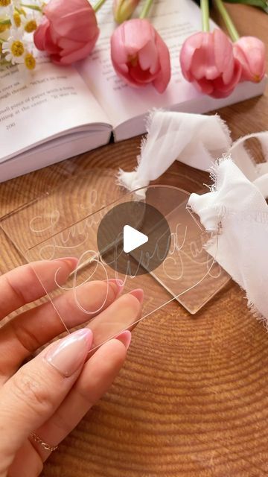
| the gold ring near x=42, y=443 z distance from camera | 14.2in |
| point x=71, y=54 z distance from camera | 18.6in |
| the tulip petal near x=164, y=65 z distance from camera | 18.2in |
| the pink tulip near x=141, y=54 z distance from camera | 17.7in |
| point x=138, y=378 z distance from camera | 15.2in |
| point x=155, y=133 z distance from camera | 17.4in |
